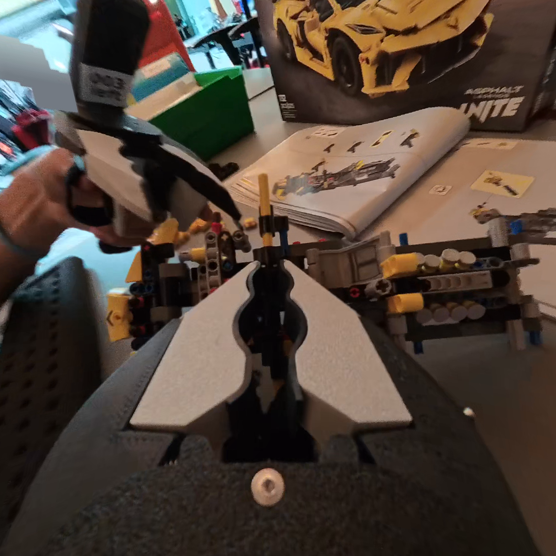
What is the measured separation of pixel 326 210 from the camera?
280 millimetres

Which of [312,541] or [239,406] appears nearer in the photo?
[312,541]

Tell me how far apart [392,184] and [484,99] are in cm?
14.8

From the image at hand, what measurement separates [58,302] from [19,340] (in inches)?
2.00

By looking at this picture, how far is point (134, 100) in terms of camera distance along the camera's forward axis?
1052 millimetres

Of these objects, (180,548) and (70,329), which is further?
(70,329)

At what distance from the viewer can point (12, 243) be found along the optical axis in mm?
302

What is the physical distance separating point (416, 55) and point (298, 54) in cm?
18.8

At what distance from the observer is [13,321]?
12.63 inches

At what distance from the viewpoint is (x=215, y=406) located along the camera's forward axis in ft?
0.214

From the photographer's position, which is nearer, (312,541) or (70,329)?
(312,541)

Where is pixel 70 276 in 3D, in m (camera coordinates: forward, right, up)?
(0.354, -0.263, 0.000)

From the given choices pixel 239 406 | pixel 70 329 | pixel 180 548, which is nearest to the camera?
pixel 180 548

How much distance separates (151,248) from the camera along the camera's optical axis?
165mm

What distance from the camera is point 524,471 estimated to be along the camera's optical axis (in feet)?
0.412

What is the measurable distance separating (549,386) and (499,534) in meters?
0.145

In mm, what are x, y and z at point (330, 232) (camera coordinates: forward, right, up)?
(287, 53, 45)

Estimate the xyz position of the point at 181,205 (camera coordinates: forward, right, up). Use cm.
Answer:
(25.2, -8.5, 6.3)

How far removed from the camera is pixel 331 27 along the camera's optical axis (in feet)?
1.247

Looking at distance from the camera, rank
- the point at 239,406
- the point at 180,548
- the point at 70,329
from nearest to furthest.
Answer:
the point at 180,548
the point at 239,406
the point at 70,329

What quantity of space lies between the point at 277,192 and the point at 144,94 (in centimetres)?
101.9

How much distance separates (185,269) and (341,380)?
11.8cm

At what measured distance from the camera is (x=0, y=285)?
0.334 m
